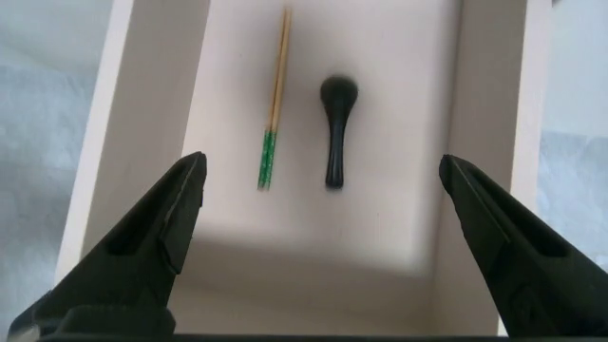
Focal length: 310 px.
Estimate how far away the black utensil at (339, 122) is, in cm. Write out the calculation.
True size ~ 14.5 cm
Endpoints: (339, 76), (339, 188)
Size in pixels = 188 - 76 = 112 px
Distance = focal length * true size / size in pixels = 310 * 14.5 / 112 = 40.1 cm
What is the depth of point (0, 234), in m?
0.794
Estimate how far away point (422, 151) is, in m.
0.385
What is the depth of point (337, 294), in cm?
38.0
